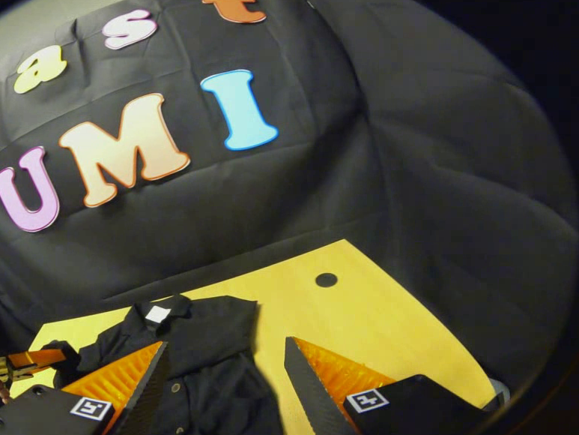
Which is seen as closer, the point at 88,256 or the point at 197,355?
the point at 197,355

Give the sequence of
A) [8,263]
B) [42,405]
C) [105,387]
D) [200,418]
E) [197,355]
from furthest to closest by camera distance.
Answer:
[8,263]
[197,355]
[200,418]
[105,387]
[42,405]

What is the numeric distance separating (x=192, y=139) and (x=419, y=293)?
3.555 feet

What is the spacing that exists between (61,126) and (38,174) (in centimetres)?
20.2

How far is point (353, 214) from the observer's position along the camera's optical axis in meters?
0.95

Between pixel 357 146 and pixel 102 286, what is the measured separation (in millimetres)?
1111

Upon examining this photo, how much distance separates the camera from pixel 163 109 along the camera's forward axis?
2.015 ft

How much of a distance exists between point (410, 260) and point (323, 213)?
44.6 cm

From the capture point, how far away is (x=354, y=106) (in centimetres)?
81.9

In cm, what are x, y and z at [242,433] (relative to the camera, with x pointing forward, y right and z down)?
(22.6, -3.7, 35.4)

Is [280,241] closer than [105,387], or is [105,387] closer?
[105,387]

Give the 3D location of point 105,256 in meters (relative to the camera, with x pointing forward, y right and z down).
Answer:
(0.654, -0.608, 0.131)

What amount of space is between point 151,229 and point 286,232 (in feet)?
1.50

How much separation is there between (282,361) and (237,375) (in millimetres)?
85

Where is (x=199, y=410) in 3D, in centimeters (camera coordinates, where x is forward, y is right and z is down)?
(26.6, -12.1, 35.5)

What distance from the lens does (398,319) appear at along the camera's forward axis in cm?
41.4

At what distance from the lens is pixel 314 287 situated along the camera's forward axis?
561 mm

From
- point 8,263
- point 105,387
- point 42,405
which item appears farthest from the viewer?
point 8,263

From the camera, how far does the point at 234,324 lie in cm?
45.7

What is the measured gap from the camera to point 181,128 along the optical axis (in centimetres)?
65.0

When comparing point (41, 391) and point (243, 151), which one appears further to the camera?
point (243, 151)

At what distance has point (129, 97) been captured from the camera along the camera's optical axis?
1.851ft

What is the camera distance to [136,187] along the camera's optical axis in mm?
645
